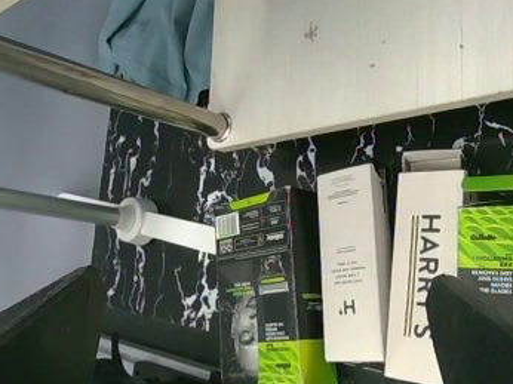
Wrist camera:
Would going 30cm forward leave the gripper's fingertips short of the slim white cardboard box @ (430, 178)? nope
Judging by the picture, is the gripper right of the slim white cardboard box @ (430, 178) or left of it? left
